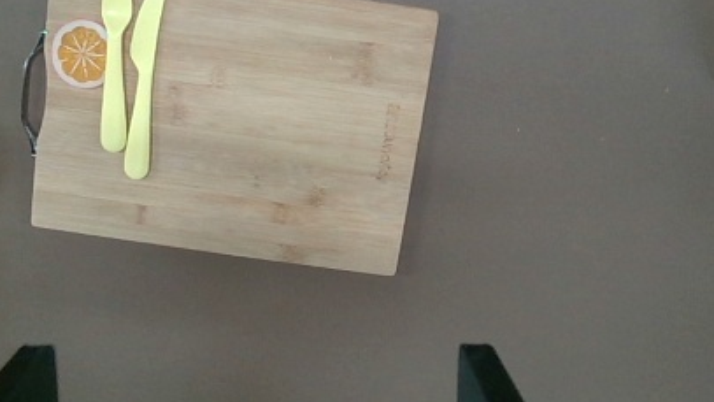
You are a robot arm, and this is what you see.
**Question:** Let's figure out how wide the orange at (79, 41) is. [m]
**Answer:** That'd be about 0.047 metres.

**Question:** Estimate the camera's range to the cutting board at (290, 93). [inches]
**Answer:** It's 22.8 inches away.

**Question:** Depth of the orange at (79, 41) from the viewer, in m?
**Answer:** Around 0.573 metres.

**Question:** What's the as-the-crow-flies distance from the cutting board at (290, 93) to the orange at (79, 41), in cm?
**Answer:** Around 18.3 centimetres.

